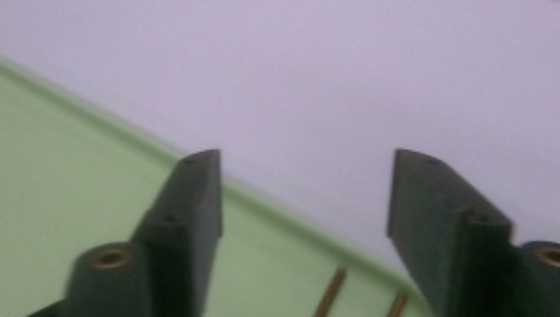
depth reading for pixel (x=220, y=284): 21 cm
camera range to pixel (x=479, y=266): 7 cm
distance camera to pixel (x=401, y=182): 10 cm
lens-to-pixel (x=98, y=118) distance: 24 cm
pixel (x=297, y=82) range from camera: 24 cm
depth at pixel (x=383, y=52): 25 cm
